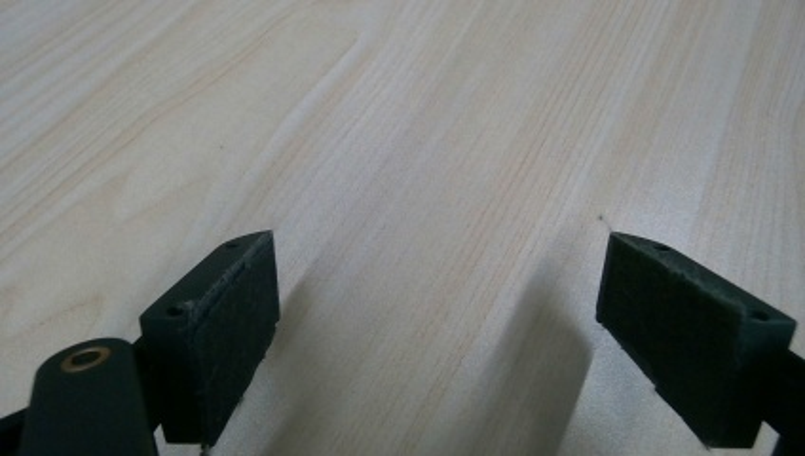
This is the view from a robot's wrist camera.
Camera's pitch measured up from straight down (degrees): 23
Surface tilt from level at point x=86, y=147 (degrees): 0
